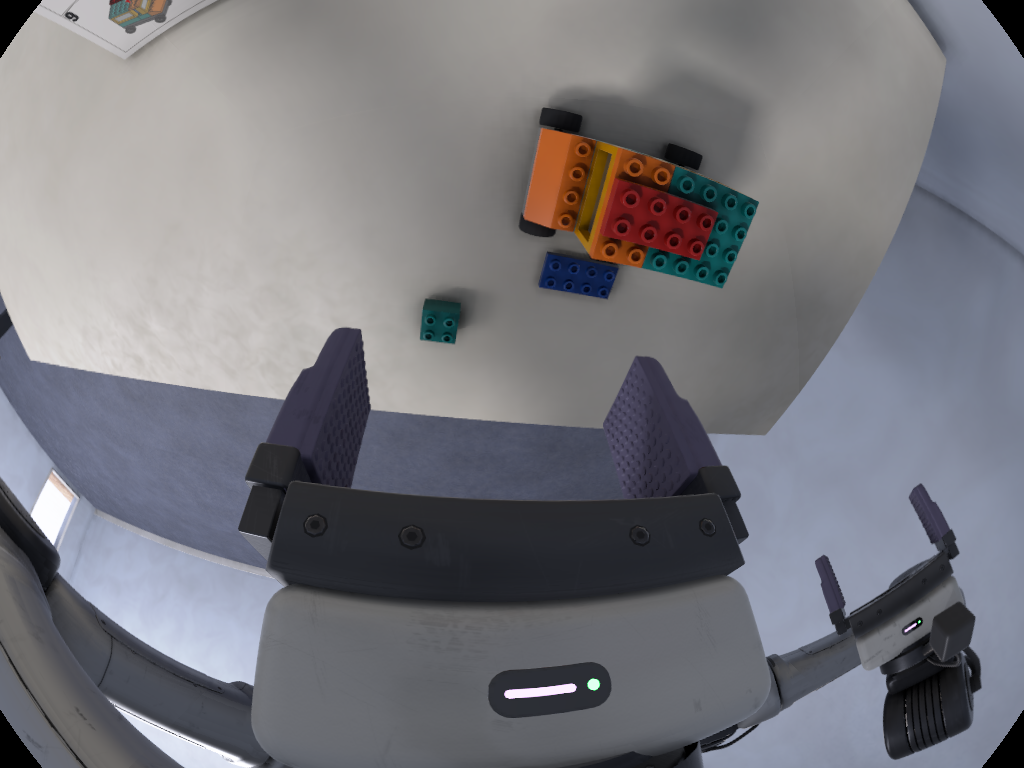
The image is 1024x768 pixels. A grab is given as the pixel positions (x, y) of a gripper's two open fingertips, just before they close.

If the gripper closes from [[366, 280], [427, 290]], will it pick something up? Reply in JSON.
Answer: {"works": false, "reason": "misses"}

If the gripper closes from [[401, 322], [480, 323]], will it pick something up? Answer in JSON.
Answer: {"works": true}

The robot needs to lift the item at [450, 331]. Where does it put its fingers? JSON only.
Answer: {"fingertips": [[410, 314], [470, 322]]}

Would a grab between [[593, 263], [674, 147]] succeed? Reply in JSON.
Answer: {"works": true}

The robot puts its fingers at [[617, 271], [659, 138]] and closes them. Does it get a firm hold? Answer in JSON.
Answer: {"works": true}

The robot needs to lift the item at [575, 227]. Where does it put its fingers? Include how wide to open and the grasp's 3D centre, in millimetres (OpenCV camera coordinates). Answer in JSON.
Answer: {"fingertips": [[624, 270], [664, 142]], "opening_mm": 86, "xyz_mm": [79, -104, 189]}

